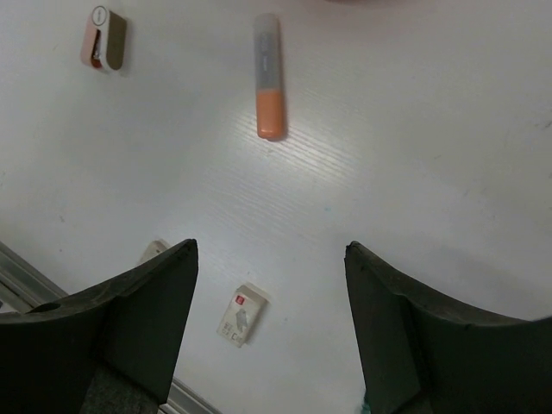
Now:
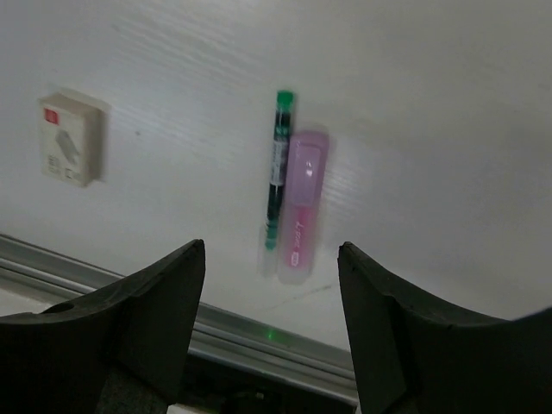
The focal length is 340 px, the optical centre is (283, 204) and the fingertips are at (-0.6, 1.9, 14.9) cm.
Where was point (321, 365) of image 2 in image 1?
out of view
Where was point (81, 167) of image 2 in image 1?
[244, 334]
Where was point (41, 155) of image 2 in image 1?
[221, 321]
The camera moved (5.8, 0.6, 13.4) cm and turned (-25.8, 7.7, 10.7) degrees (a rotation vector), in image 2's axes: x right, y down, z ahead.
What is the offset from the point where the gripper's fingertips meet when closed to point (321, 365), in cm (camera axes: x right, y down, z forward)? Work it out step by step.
Match in image 1: out of view, so can't triangulate
Depth by eye ≈ 32.4 cm
Right of the camera ≈ 3.6 cm
Down from the camera ≈ 15.5 cm
Offset = (right, down, depth) - fingertips = (3.6, 15.5, 32.4) - (-0.6, 1.9, 14.9) = (4.2, 13.6, 17.5) cm
If I closed now, would that point be between the fingertips? no
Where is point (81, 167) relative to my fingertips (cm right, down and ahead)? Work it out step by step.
Match in image 1: (244, 334)
Lens distortion: small
With the camera's turn undone = (244, 334) rotated by (25.8, -7.7, -10.7) degrees = (210, 185)
Shift in x = 210 - 81 = 129 px
Pixels from centre = 210 - 283 = -73 px
Depth = (focal length * move right - pixels from centre * move ahead) / shift = (340 * 5.8 - (-73) * 13.4) / 129 = (1972 - (-978.2)) / 129 = 2950.2 / 129 = 22.9 cm
Right of the camera ≈ -13.8 cm
Down from the camera ≈ -2.5 cm
Offset = (right, down, depth) - fingertips = (-13.8, -2.5, 22.9) - (-0.6, 1.9, 14.9) = (-13.2, -4.4, 8.0) cm
If I closed now, would that point be between the fingertips? no
